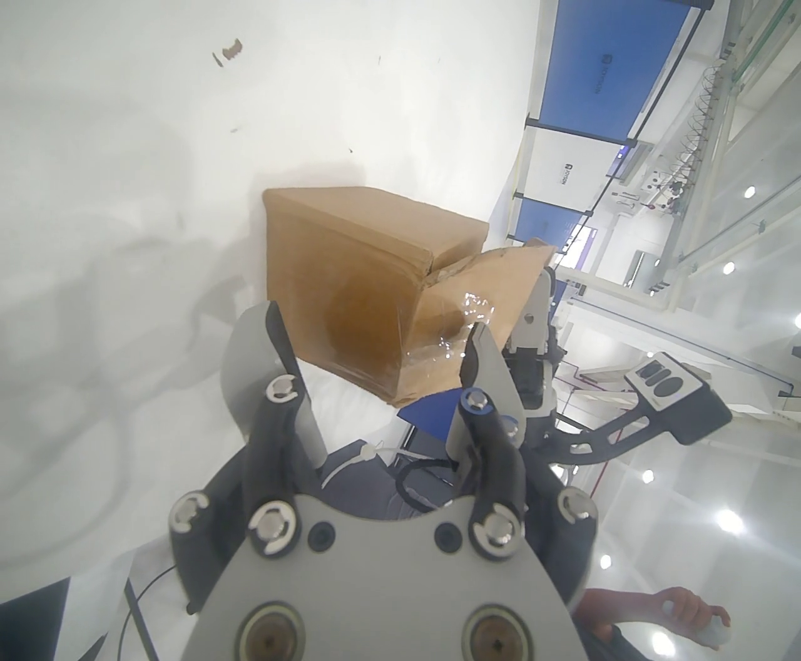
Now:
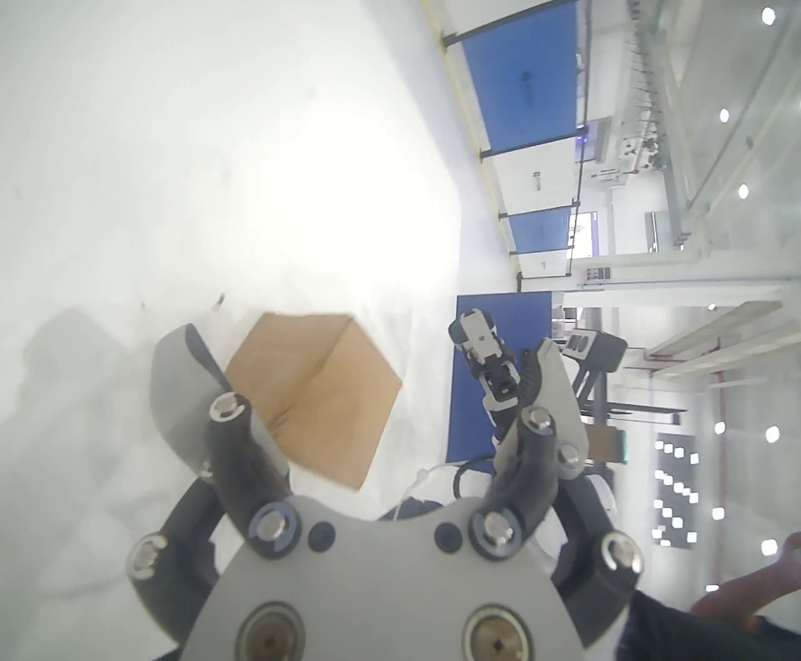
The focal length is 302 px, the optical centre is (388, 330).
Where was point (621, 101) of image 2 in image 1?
[670, 132]
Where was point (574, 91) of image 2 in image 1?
[642, 101]
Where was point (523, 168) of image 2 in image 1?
[560, 154]
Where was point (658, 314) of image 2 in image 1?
[602, 343]
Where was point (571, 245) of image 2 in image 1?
[564, 252]
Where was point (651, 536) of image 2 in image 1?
hidden
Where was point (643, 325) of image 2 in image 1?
[586, 347]
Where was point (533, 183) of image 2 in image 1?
[561, 174]
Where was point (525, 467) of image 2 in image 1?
on the gripper
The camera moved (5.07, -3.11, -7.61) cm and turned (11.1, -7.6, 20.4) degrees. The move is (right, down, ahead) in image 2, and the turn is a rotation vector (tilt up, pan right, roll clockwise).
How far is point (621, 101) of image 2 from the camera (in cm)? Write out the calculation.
In image 1: (670, 132)
Lens distortion: too large to triangulate
Depth by eye: about 429.5 cm
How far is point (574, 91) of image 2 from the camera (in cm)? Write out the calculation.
In image 1: (642, 101)
Lens distortion: too large to triangulate
Depth by eye: about 252.9 cm
